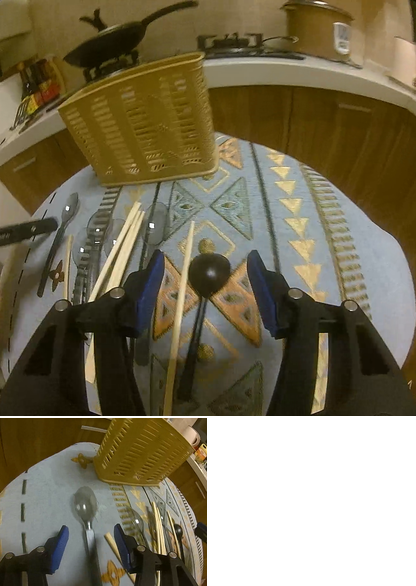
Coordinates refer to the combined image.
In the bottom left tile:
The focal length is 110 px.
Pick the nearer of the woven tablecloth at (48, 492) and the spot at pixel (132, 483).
the woven tablecloth at (48, 492)
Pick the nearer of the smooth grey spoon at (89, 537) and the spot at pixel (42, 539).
the spot at pixel (42, 539)
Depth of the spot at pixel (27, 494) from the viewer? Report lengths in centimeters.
13.0cm
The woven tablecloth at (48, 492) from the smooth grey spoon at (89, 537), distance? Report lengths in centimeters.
8.6cm
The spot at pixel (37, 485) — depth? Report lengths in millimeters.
143mm
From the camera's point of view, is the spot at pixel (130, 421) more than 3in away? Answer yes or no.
yes
